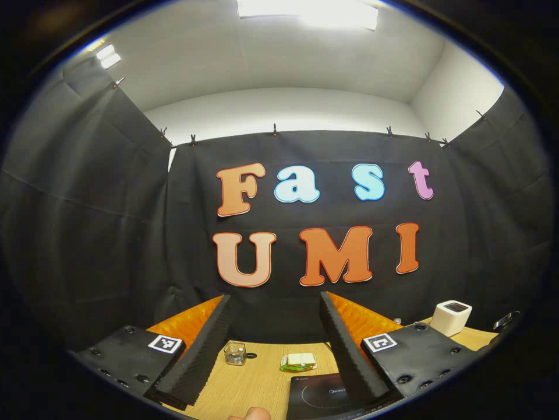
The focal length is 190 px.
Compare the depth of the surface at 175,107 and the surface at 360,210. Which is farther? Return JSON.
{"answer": "surface at 175,107"}

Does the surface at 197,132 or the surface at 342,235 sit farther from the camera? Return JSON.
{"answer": "surface at 197,132"}

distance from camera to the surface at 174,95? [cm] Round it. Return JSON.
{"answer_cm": 202}

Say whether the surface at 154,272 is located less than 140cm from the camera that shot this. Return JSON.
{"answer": true}

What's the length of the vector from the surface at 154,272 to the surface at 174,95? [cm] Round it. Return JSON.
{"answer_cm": 287}

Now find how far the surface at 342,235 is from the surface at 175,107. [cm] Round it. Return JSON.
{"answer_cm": 296}

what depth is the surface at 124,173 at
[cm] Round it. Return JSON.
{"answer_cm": 61}

